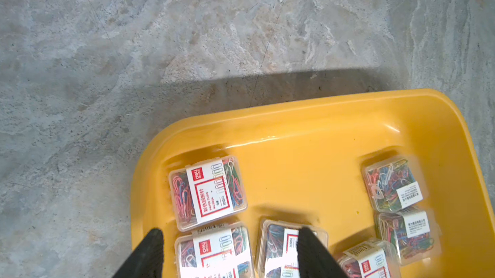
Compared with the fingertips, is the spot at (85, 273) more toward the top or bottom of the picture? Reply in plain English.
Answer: The spot at (85, 273) is closer to the bottom edge than the fingertips.
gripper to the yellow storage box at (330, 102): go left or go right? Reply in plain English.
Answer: Compared with the jaws, the yellow storage box at (330, 102) is off to the right.
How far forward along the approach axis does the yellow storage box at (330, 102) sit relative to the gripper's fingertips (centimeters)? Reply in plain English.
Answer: In the pointing direction, the distance still to close between the jaws and the yellow storage box at (330, 102) is 12.8 cm.
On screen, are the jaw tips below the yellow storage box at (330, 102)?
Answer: Yes.
